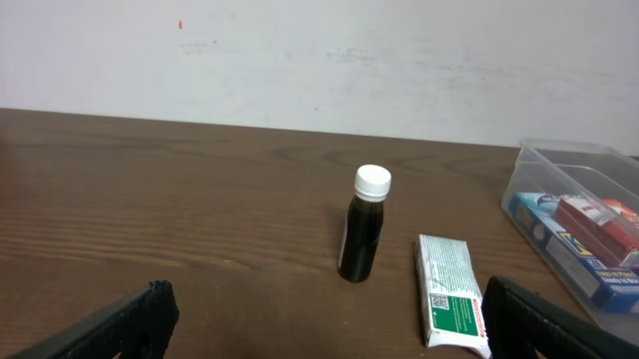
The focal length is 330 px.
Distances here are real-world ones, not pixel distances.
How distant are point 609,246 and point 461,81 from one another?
369 mm

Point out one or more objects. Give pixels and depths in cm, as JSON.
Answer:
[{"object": "small dark bottle", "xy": [364, 224], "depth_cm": 28.3}, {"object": "white-and-green box", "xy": [451, 306], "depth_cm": 26.3}]

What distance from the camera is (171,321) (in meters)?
0.094

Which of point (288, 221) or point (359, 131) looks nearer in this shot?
point (288, 221)

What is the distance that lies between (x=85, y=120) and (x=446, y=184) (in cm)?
62.4

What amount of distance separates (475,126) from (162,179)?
55.0 cm

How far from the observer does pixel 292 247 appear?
34.6 cm

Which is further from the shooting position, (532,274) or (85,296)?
(532,274)

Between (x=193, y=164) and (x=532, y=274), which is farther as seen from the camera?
(x=193, y=164)

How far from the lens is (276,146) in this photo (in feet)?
1.804

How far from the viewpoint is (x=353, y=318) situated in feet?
0.918

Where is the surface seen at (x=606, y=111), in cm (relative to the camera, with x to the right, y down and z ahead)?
(54.1, -13.2, 61.0)

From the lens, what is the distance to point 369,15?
0.512m

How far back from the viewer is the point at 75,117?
57.7cm

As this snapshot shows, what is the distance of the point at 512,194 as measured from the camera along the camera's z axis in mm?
424

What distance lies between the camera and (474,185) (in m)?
0.499

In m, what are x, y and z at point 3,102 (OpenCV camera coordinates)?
(-0.570, -0.140, 0.575)

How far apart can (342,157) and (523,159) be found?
10.14 inches
